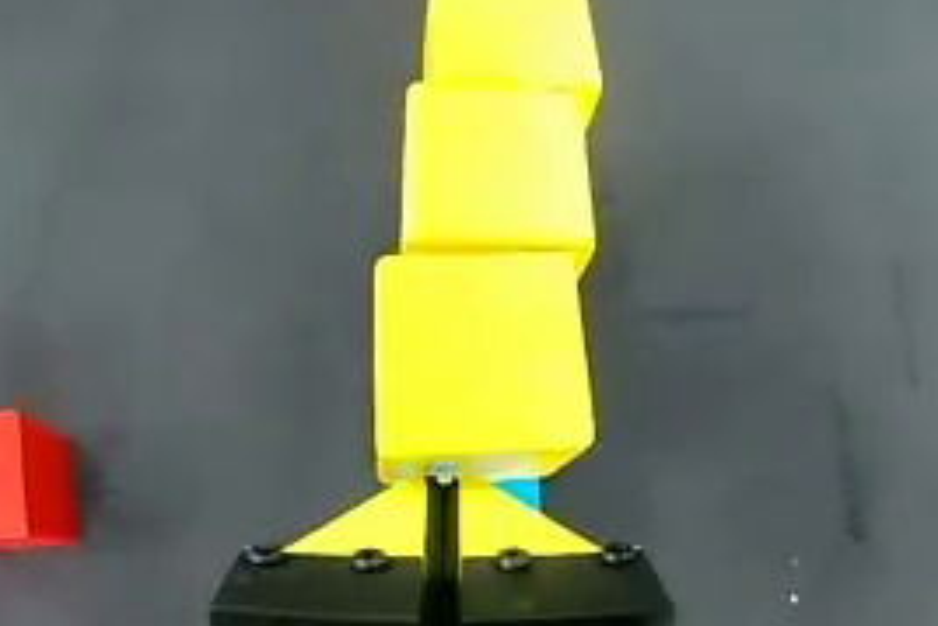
1. Verify: width of the yellow cube at (484,351) > 5 centimetres? Yes or no?
no
